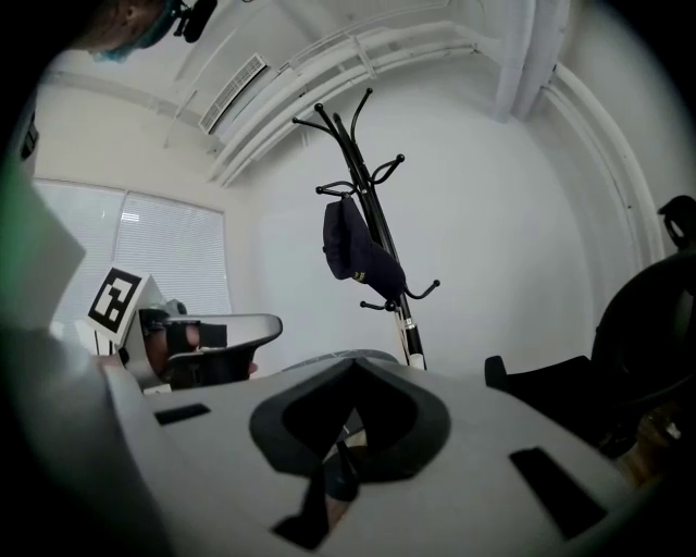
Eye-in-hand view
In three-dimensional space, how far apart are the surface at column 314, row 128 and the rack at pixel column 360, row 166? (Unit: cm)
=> 158.4 cm
